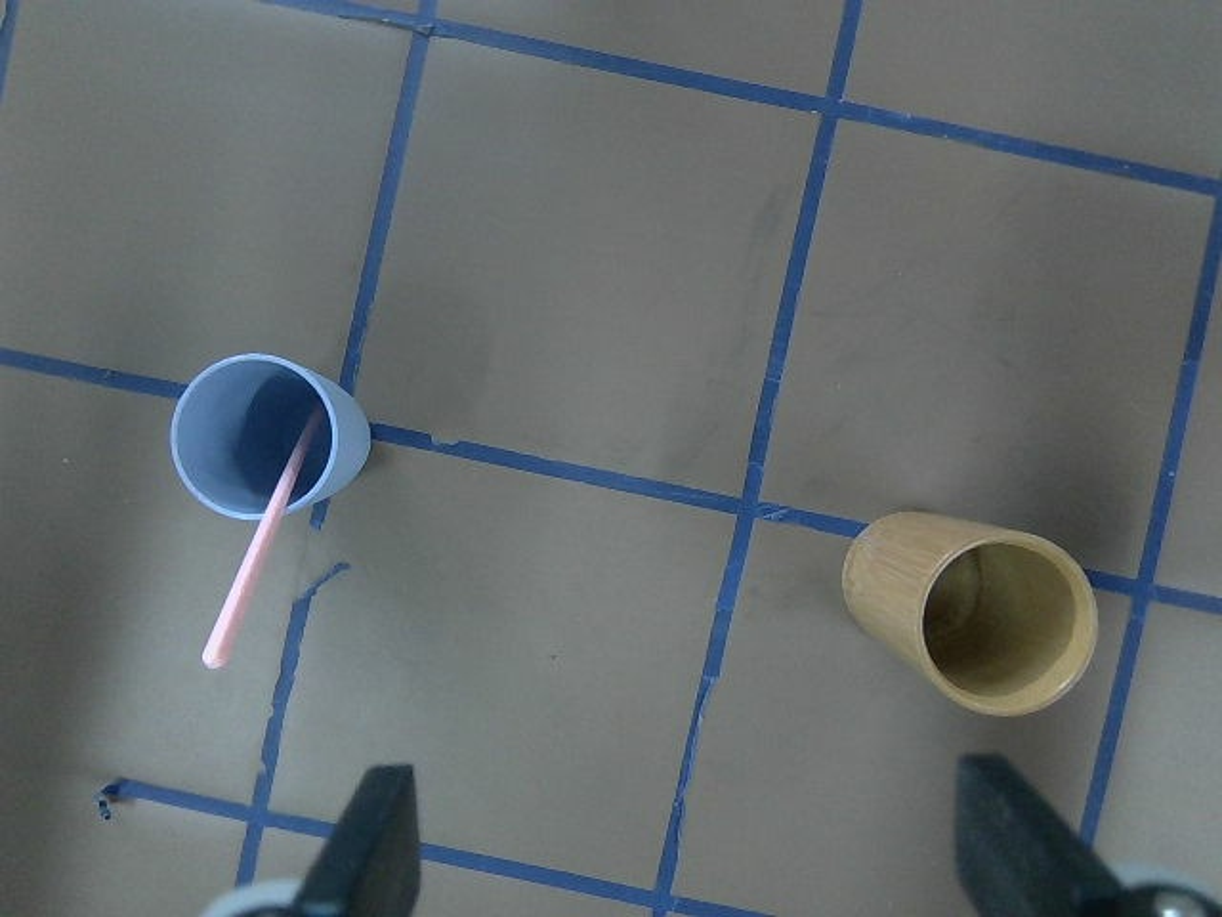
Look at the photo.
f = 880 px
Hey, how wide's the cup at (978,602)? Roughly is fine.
8 cm

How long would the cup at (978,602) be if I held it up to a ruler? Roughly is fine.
14 cm

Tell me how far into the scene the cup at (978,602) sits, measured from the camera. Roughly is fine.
51 cm

